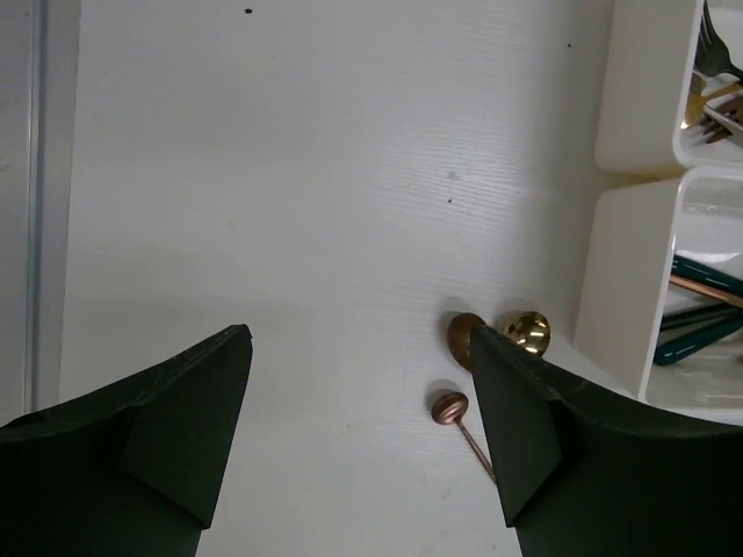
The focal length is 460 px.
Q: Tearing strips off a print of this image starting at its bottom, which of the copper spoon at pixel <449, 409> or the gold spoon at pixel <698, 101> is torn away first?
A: the copper spoon
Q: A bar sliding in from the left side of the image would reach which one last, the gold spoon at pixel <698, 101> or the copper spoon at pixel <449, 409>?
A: the gold spoon
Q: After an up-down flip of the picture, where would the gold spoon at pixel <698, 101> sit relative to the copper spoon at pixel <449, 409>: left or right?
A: right
